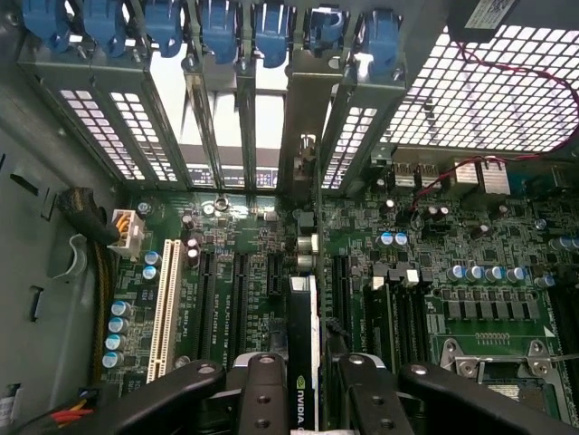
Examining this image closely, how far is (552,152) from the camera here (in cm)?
22.2

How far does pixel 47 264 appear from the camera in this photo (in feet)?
0.520

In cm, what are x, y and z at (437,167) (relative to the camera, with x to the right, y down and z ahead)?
(9.9, -3.6, 23.6)

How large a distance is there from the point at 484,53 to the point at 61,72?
171 mm

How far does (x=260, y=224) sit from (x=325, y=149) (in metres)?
0.071

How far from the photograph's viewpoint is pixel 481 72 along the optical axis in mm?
158

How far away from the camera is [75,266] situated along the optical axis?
170mm

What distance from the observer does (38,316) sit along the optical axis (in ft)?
0.503

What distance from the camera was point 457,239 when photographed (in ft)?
0.785

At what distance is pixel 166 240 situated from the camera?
21.0 cm

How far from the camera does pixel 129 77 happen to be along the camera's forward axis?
0.455 feet

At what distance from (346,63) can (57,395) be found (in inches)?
7.76

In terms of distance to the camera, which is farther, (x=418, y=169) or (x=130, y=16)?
(x=418, y=169)

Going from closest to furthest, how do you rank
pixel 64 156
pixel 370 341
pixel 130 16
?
pixel 130 16
pixel 64 156
pixel 370 341

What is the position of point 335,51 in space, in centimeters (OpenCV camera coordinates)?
(1.8, -6.7, 13.9)

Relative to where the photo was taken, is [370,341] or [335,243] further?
[335,243]

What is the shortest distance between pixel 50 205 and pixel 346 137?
0.462 feet
